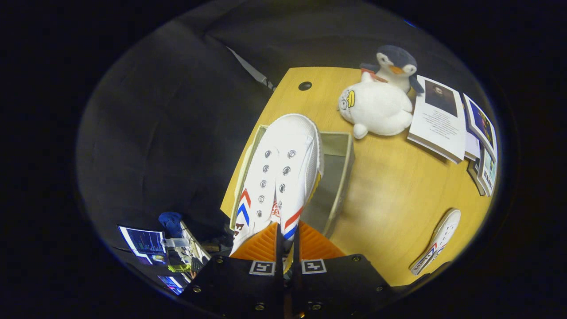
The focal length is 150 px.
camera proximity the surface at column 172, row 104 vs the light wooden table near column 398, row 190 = light wooden table near column 398, row 190
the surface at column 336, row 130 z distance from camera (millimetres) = 103
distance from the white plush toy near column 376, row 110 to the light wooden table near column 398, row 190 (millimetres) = 57
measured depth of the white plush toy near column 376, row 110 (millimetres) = 65
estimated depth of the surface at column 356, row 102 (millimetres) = 72
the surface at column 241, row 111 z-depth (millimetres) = 218
